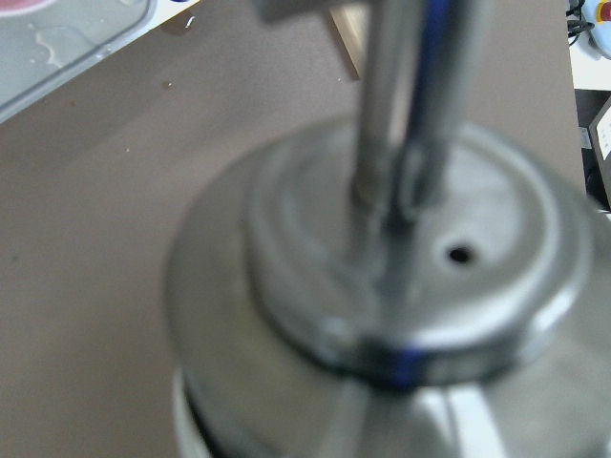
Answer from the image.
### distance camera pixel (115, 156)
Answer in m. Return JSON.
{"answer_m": 0.292}

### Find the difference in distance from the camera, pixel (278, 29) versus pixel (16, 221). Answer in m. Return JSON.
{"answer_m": 0.057}

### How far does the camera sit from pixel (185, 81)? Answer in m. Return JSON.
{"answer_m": 0.303}

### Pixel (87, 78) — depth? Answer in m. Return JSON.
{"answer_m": 0.270}

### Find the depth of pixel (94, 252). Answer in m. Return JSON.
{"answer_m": 0.303}

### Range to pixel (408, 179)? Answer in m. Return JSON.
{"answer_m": 0.144}

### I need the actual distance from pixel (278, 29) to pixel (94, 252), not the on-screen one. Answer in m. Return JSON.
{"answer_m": 0.208}

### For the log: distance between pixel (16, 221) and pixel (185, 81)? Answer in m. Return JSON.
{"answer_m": 0.140}

